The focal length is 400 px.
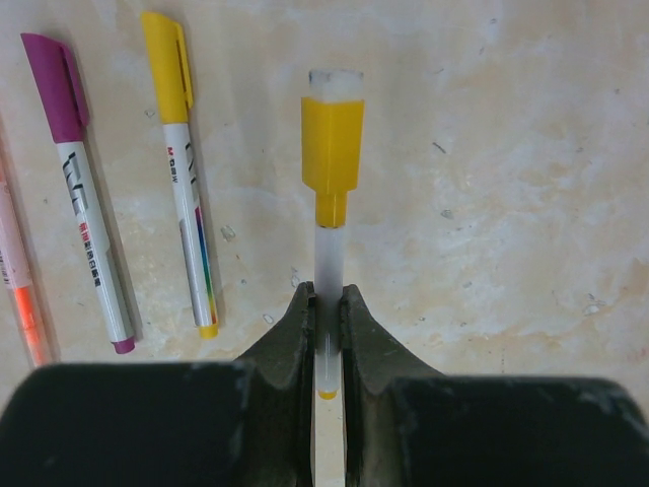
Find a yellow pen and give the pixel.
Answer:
(189, 203)

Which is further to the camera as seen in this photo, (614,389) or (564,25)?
(564,25)

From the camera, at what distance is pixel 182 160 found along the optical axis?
6.60 inches

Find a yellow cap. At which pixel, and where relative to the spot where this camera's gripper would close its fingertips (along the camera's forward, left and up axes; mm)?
[333, 142], offset (-50, 0, 45)

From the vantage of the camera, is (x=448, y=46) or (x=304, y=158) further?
(x=448, y=46)

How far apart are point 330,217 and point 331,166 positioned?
15 mm

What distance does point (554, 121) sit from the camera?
0.587ft

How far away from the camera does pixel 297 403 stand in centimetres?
7.7

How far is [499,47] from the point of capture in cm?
17.0

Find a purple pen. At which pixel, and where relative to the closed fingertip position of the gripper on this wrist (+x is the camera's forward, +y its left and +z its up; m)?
(85, 223), offset (0.023, 0.108, 0.028)

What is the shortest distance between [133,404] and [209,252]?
16.1 cm

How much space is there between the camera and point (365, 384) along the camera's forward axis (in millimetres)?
65

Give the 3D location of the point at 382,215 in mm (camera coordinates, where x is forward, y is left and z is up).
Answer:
(187, -25, 13)

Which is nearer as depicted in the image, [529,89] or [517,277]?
[529,89]

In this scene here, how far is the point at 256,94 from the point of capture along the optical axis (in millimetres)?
171

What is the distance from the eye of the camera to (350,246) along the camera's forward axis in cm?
19.0

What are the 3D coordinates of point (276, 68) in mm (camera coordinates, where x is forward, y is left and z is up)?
(169, 23, 75)

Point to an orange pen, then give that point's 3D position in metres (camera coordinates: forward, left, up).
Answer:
[22, 304], at (0.184, 0.144, -0.029)

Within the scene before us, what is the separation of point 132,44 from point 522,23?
0.544 feet

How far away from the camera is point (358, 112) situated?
98mm

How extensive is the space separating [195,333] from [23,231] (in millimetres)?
91
